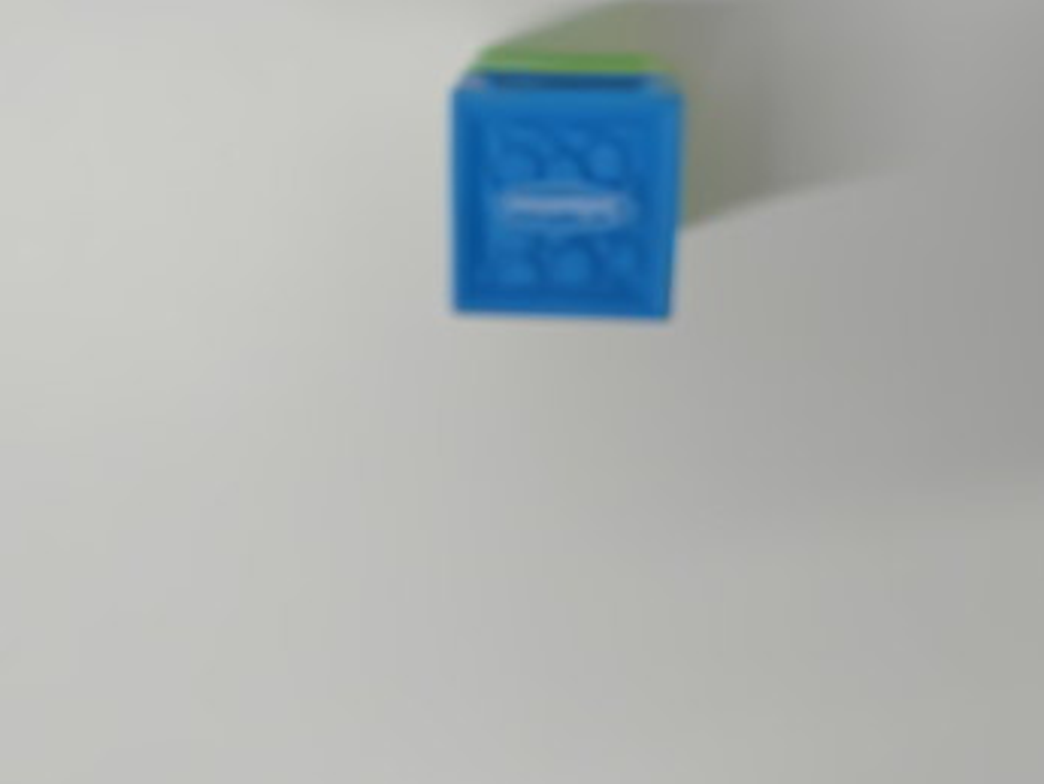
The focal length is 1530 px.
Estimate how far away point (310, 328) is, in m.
0.479
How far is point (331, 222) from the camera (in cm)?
47.0
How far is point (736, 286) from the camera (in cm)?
47.2
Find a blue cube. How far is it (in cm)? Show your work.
Location: (567, 149)
Opposite edges: (455, 187), (679, 187)
Apparent size = 679 - 455 = 224 px
Real size: about 5.2 cm
Distance = focal length * real size / apparent size = 1530 * 5.2 / 224 = 35.5 cm
